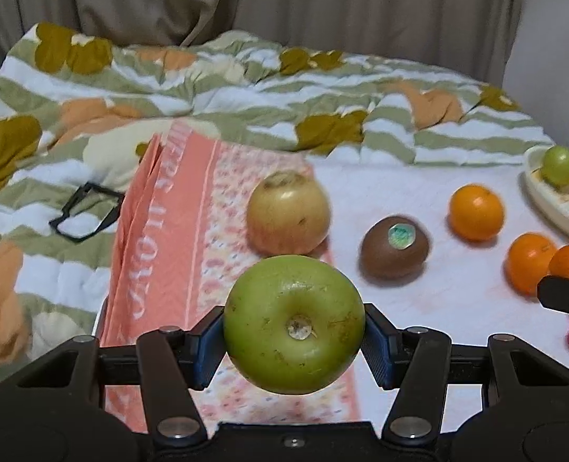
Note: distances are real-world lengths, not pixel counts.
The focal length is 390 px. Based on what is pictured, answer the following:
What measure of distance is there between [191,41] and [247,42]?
0.753ft

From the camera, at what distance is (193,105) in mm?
932

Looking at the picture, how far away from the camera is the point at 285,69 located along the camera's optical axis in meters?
1.14

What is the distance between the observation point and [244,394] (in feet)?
0.81

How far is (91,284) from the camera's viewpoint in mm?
537

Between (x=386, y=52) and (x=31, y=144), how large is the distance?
132.9 cm

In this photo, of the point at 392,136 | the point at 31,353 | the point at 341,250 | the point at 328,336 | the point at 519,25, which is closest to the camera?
the point at 328,336

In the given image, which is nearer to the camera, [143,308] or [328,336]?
[328,336]

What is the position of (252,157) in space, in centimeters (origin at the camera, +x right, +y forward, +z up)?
(-3.9, 47.3, 8.9)

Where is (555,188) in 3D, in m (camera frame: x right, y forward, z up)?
(0.371, 0.446, 0.057)

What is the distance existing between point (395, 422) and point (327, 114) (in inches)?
37.03

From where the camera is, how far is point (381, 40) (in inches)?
55.81

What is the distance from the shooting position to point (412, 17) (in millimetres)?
1354

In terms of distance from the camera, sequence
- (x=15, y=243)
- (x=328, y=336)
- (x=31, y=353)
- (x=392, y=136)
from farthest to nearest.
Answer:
(x=392, y=136), (x=15, y=243), (x=31, y=353), (x=328, y=336)

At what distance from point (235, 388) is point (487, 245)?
0.920 feet

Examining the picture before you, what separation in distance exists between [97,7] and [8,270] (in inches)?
41.66

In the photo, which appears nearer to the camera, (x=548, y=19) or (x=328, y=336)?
(x=328, y=336)

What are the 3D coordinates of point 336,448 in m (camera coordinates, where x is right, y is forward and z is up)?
(0.008, 0.059, -0.037)

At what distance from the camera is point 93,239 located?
59.8 centimetres

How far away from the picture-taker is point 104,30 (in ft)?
3.90

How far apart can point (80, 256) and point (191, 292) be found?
0.36m

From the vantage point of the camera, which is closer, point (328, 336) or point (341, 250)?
point (328, 336)

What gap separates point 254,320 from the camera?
125 millimetres
